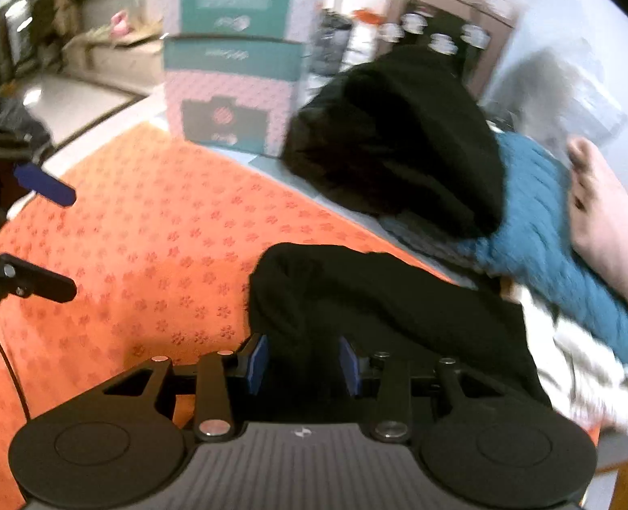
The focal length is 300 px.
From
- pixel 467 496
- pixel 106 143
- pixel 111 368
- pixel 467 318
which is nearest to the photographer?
pixel 467 496

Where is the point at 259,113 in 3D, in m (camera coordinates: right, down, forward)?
(-0.059, -0.160, 0.308)

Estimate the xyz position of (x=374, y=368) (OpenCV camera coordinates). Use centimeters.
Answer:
(2.0, 3.7, 9.3)

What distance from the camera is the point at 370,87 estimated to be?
0.20 m

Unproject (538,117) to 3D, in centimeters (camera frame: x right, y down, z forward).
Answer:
(44.7, -27.8, 42.7)

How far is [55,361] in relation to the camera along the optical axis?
0.17 m

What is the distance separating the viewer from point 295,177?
0.34m

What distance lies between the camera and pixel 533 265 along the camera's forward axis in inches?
8.47

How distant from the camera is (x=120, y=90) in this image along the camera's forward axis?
1904 millimetres

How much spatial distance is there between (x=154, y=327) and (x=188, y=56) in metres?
0.28

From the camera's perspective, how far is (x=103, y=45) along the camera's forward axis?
5.909 feet

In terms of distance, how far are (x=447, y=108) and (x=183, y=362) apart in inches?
11.67

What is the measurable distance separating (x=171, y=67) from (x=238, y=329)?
11.56 inches

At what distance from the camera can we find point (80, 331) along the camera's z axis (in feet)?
0.63

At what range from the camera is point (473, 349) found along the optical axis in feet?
0.70

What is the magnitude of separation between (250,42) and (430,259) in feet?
0.96

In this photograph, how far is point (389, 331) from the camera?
0.762ft

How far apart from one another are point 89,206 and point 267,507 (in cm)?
34.7

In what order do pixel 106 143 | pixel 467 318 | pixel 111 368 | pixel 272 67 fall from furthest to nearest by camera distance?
pixel 106 143 > pixel 272 67 > pixel 467 318 > pixel 111 368

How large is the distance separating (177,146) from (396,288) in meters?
0.31

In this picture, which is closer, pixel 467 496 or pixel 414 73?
pixel 467 496

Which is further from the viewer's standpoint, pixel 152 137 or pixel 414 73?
pixel 152 137
